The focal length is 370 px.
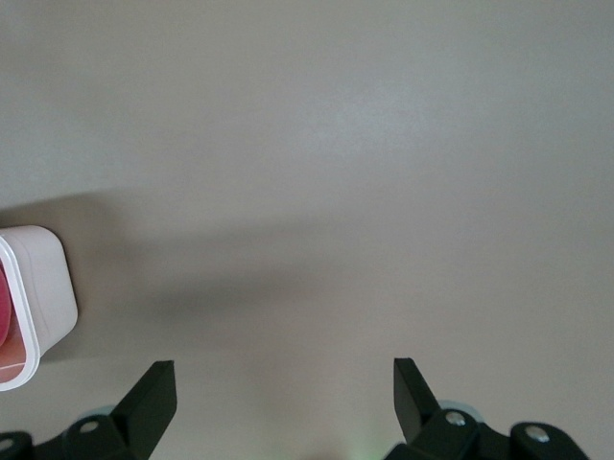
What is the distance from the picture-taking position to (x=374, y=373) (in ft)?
2.13

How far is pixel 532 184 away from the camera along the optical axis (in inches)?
23.07

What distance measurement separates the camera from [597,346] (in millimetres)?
631

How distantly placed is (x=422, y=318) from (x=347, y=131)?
33.6cm

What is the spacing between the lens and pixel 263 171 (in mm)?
594

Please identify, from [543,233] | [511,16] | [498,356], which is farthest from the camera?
[498,356]

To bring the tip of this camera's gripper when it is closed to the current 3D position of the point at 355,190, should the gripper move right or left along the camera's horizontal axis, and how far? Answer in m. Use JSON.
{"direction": "right", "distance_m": 0.085}

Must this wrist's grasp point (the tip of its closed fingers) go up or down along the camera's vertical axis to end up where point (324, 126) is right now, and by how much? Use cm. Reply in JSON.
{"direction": "up", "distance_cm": 22.3}

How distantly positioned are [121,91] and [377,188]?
43.1 centimetres

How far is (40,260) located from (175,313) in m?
0.22

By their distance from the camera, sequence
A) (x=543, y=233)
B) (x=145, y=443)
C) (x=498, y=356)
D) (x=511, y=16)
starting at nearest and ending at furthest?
(x=145, y=443) < (x=511, y=16) < (x=543, y=233) < (x=498, y=356)

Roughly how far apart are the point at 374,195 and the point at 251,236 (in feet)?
0.69

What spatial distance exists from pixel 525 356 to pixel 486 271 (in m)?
0.17

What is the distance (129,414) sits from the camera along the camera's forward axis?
0.12 meters

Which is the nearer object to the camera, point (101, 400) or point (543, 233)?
point (543, 233)

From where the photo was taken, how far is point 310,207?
602 millimetres

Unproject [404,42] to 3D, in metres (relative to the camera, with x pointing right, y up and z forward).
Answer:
(0.143, 0.284, 0.555)

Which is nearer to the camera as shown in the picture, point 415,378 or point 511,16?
point 415,378

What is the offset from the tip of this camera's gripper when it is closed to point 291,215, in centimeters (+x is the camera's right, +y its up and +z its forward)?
(-1.9, 8.6, 44.1)

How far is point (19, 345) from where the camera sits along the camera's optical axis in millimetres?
545

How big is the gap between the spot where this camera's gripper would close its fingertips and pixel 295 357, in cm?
51.1

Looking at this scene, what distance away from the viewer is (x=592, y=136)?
0.57m

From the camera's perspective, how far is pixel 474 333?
63.2 centimetres

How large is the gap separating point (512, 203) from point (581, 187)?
11.0cm

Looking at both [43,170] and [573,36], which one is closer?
[573,36]

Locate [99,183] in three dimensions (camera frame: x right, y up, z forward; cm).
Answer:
(-34.4, 7.9, 60.4)

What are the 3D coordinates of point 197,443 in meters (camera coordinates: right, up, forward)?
(-0.208, -0.393, 0.683)
